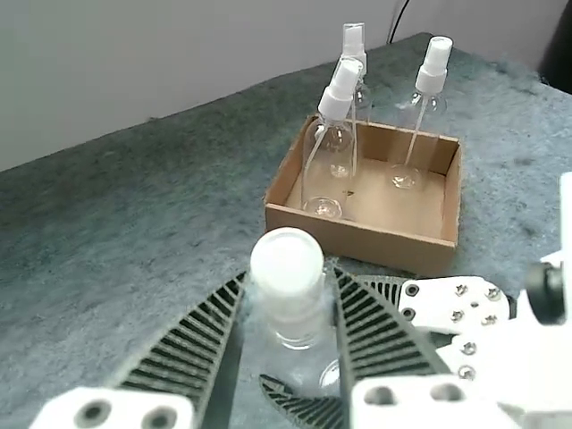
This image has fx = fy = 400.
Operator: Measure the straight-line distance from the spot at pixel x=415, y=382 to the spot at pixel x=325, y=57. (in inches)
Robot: 24.1 inches
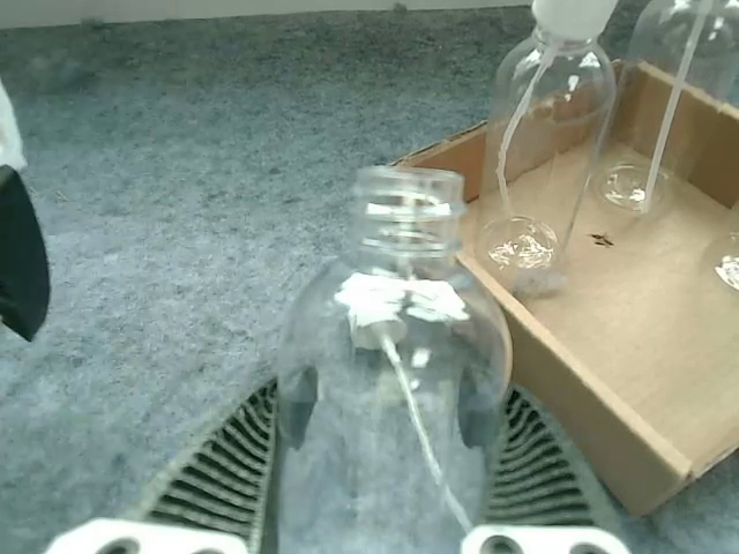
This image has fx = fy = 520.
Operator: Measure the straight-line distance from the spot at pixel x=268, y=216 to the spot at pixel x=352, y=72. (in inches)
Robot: 5.6 inches
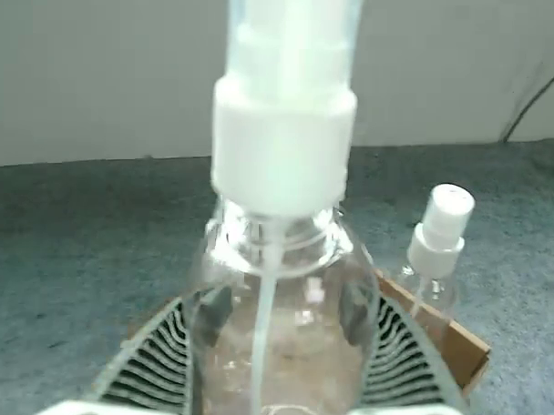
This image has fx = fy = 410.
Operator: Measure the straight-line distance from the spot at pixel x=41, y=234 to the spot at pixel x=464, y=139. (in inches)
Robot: 18.1 inches
